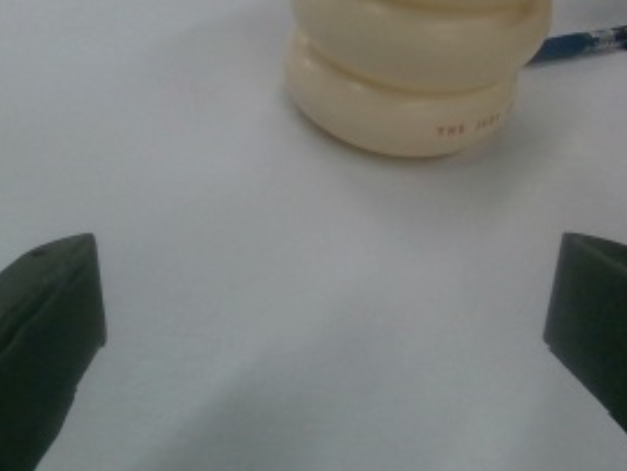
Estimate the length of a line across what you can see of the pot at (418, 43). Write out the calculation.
Real size ~ 9.4 cm
Opposite edges: (290, 51), (534, 51)
Size in the image = 534 - 290 = 244 px
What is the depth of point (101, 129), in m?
0.217
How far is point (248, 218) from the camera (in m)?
0.189
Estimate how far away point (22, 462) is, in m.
0.064
